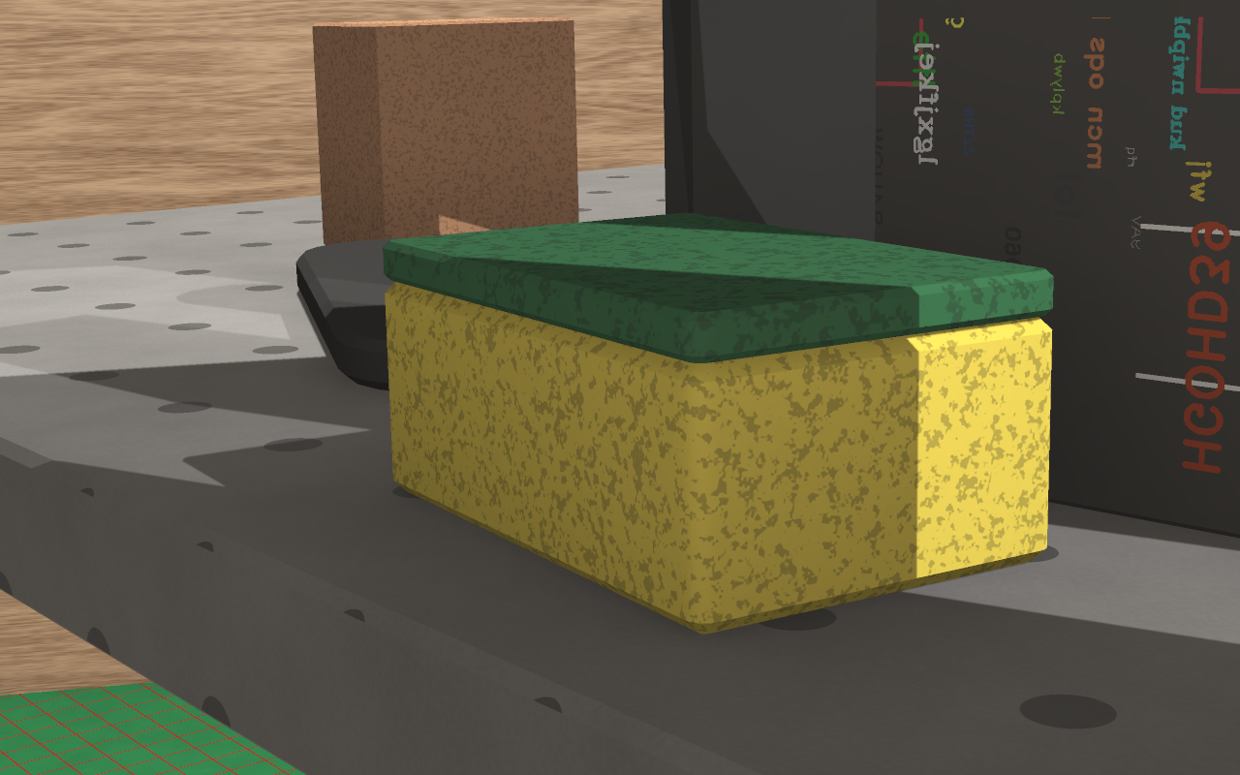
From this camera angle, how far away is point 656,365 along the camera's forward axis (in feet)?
0.757

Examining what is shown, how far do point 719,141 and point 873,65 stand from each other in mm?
39

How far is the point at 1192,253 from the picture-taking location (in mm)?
264

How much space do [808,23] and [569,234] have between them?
0.153m

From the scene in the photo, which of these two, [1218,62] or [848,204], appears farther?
[848,204]

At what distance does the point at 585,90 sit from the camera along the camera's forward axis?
2.823 metres

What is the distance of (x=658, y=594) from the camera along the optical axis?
236mm

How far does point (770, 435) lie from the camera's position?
0.753ft

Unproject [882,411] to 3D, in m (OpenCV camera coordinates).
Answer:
(0.032, 0.003, 0.238)

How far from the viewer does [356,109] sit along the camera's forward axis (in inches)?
22.31

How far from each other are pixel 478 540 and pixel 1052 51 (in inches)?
4.19

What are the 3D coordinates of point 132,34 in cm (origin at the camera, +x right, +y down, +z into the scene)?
(-67.5, -48.9, 268.5)

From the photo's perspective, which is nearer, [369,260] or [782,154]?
[782,154]

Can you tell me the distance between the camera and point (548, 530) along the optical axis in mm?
258

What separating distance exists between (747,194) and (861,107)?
0.107ft

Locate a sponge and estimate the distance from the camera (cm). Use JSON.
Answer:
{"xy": [725, 407], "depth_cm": 22.6}

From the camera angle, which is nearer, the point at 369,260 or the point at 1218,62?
the point at 1218,62

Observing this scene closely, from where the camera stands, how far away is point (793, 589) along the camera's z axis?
0.235 m
